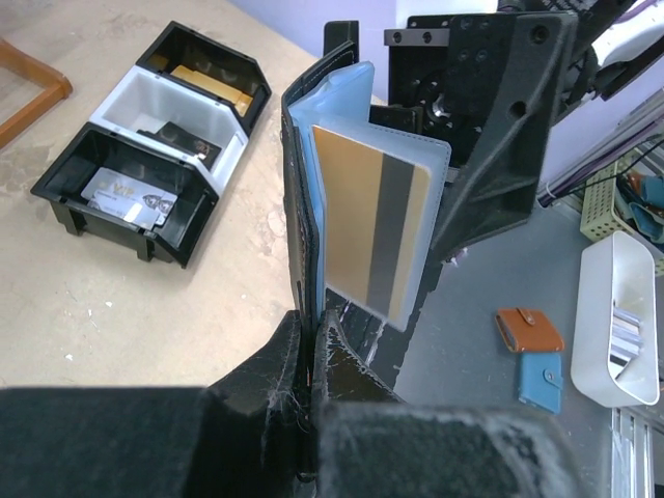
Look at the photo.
The spot at x=230, y=74 lies at roughly 26.8 inches from the camera.
Comparing how far the spot at x=201, y=269 and the spot at x=280, y=412 are from the camera, the farther is the spot at x=201, y=269.
The range from the camera to the spot at x=282, y=451 is 2.7 inches.
The spot at x=338, y=381 lies at a distance from the spot at x=280, y=412 of about 0.8 inches.
The range from the camera to the spot at x=338, y=381 is 3.3 inches.
Between the spot at x=639, y=322 and the spot at x=351, y=335, the nearer to the camera turns out to be the spot at x=351, y=335.
